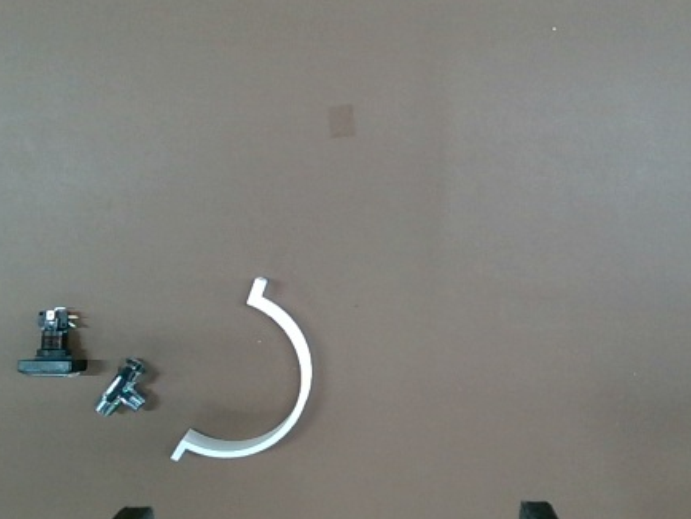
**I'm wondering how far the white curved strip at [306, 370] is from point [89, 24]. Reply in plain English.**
The distance from point [89, 24] to the white curved strip at [306, 370] is 378 millimetres.

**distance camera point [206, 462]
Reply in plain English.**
From the viewpoint of this photo, point [206, 462] is 607 millimetres away.

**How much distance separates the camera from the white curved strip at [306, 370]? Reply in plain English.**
The white curved strip at [306, 370] has a depth from the camera of 587 millimetres.

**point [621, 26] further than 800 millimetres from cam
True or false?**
False

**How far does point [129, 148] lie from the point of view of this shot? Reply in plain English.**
Seen from the camera, point [129, 148] lies at a depth of 594 millimetres.

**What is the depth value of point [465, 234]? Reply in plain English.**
The image puts point [465, 234] at a depth of 584 millimetres.

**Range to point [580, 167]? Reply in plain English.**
The estimated depth of point [580, 167] from the camera is 575 millimetres.

